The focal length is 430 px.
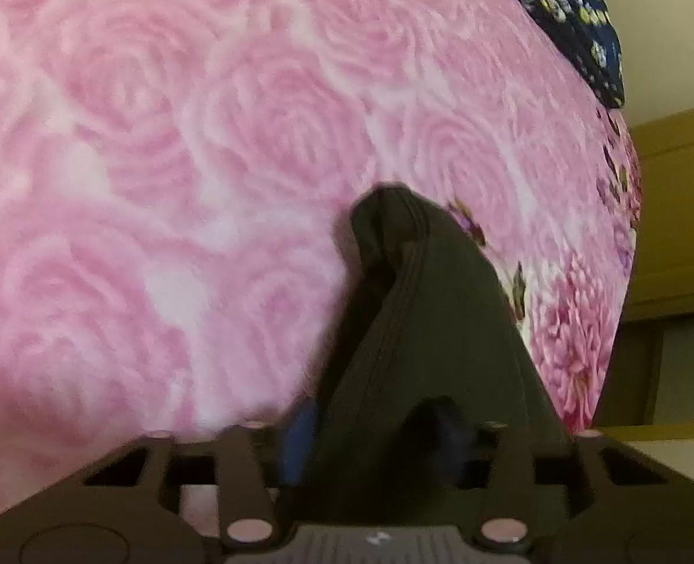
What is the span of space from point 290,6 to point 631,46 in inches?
56.66

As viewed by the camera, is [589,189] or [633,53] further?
[633,53]

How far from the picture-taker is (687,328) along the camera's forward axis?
202.6 centimetres

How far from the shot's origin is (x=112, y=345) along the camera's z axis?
0.483 ft

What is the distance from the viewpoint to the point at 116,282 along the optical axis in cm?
15.3

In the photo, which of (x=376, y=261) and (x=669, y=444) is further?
(x=669, y=444)

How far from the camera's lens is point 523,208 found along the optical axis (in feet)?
1.12

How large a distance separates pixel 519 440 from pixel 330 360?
0.12 meters

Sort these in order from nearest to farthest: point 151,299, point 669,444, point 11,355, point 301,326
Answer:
point 11,355, point 151,299, point 301,326, point 669,444

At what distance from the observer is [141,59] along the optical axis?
6.77 inches

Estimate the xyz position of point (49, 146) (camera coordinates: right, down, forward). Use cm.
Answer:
(-12.0, -5.6, 14.3)

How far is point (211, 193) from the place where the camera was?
0.18m

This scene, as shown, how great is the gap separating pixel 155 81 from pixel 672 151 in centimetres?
153.2

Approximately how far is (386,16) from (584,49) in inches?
16.92

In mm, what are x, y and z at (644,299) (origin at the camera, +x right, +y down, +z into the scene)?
(1161, 55, 1453)

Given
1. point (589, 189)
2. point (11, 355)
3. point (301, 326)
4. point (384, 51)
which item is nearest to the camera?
point (11, 355)

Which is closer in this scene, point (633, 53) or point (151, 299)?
point (151, 299)

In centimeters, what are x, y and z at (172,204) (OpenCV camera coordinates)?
(-7.3, -3.3, 17.2)

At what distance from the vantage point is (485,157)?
0.32 metres

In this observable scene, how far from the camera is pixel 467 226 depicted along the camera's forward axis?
0.28 m

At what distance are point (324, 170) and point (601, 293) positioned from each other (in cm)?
36.5

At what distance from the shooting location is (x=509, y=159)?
13.54 inches

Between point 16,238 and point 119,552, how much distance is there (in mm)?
133
